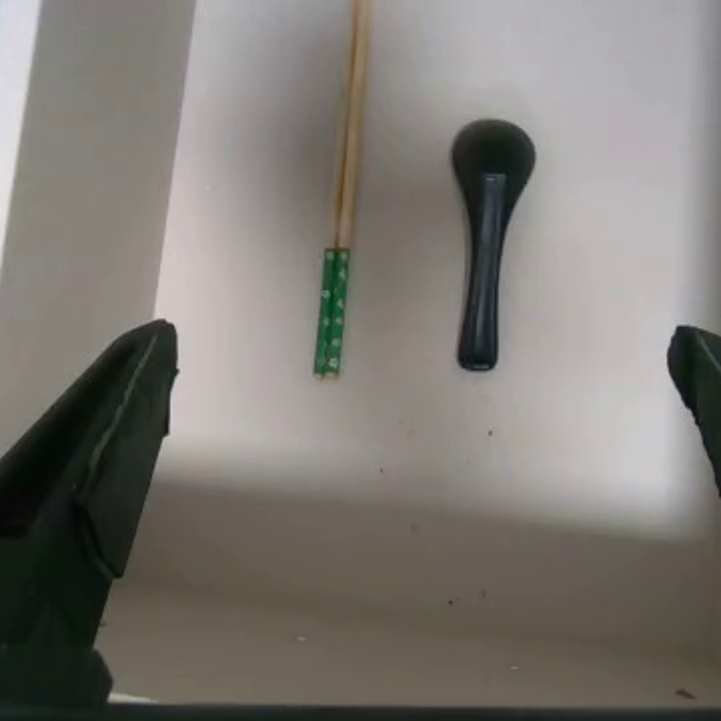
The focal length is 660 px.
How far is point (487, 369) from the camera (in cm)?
37.1
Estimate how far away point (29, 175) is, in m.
0.256
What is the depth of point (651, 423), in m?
0.370
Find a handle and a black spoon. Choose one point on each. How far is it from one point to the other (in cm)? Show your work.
Handle: at (477, 339), depth ≈ 36.7 cm
Black spoon: at (491, 153), depth ≈ 36.7 cm
Offset in the image plane ≈ 10.4 cm
Depth offset = 36.7 - 36.7 = 0.0 cm
Straight-line distance = √(offset in the image plane² + depth offset²) = √(10.4² + 0.0²) = 10.4 cm
